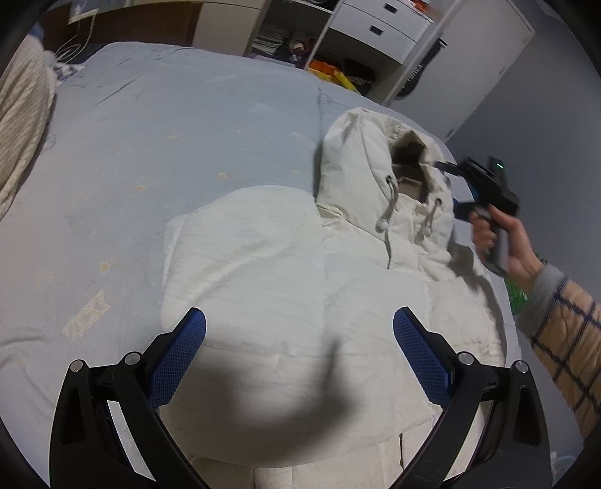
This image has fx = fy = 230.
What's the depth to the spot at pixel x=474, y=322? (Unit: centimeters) Around 29.5cm.
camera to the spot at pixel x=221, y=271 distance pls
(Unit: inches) 8.0in, roughly.
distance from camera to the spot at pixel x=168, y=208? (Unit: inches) Its depth is about 9.7in.
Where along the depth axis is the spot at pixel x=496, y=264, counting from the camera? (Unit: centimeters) About 25.8cm from the camera.
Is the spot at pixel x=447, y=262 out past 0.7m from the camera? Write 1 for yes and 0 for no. 0
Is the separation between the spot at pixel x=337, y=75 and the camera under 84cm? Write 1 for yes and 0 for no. 0
